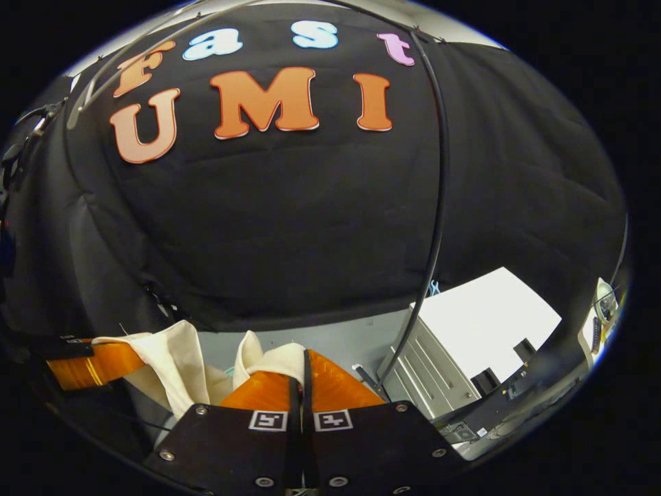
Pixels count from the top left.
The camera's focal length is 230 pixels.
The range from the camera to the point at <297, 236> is 860 mm.
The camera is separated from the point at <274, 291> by 972 mm.
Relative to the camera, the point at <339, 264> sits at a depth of 986 mm.
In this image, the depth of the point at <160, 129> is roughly 486 mm.
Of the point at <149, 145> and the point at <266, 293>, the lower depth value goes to the point at <149, 145>.
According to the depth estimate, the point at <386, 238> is 987 mm from the camera.
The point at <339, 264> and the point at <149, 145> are 981 mm apart.
